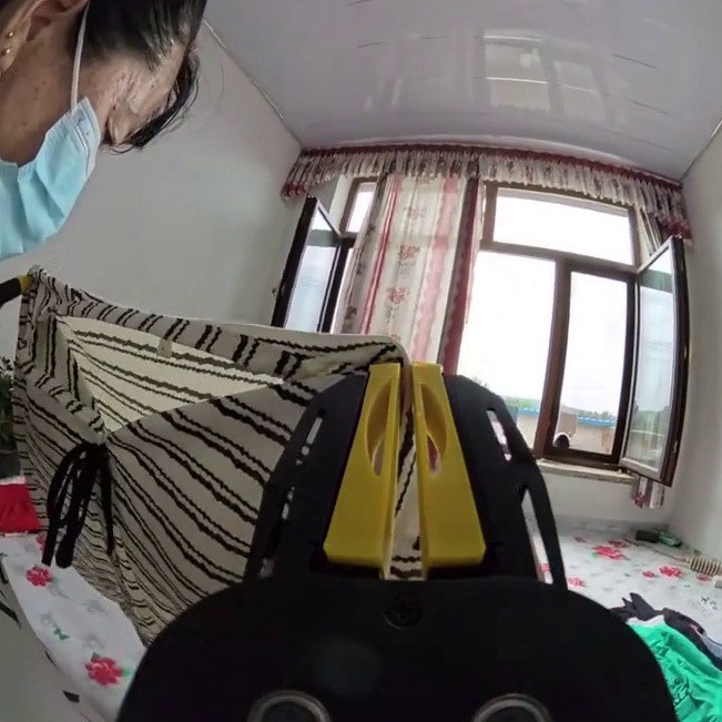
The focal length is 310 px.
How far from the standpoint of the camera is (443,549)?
0.057 meters

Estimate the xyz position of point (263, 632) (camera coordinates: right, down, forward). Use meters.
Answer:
(-0.018, 0.046, 0.040)

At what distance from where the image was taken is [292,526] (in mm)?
64

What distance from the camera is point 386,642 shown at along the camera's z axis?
0.038 meters

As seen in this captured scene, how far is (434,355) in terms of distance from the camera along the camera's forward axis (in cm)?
226.5

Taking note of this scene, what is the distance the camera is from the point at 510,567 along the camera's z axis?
50 millimetres

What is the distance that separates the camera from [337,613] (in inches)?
1.69

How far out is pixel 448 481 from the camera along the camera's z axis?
0.229 feet

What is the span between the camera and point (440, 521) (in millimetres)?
62

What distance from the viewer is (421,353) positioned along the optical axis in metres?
2.310

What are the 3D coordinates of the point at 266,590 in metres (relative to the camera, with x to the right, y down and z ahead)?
(-0.018, 0.042, 0.047)

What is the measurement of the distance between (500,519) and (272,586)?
50mm

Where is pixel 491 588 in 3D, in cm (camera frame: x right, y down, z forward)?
(2.2, 4.1, 4.3)
